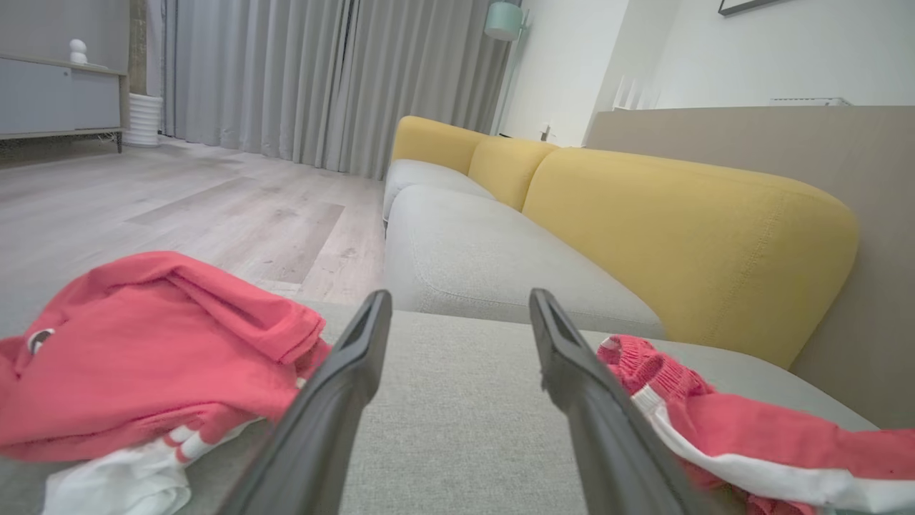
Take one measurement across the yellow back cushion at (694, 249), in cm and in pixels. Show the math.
True size: about 109.5 cm
Edges: (523, 208), (841, 286)
Size in the image = sqrt((841 - 523)^2 + (286 - 208)^2) = 327 px
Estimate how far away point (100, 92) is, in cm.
185.4
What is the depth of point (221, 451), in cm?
19.3
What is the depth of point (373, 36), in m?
3.04
